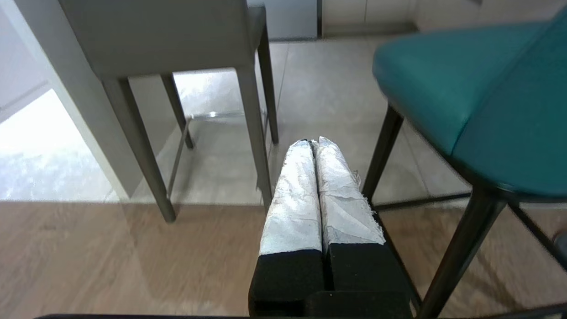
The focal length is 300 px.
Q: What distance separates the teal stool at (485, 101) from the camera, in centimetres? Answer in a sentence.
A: From the viewpoint of this photo, the teal stool at (485, 101) is 31.8 centimetres away.
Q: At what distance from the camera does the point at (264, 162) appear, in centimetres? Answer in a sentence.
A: In this image, the depth of the point at (264, 162) is roughly 89.0 centimetres.
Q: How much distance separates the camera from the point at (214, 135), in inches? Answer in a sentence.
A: Looking through the camera, the point at (214, 135) is about 57.0 inches away.
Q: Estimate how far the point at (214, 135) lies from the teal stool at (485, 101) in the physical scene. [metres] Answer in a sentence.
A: The teal stool at (485, 101) and the point at (214, 135) sit about 1.259 metres from each other.
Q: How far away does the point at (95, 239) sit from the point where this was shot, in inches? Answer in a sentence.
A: Measured from the camera, the point at (95, 239) is 40.0 inches away.
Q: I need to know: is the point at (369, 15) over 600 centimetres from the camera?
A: Nope.
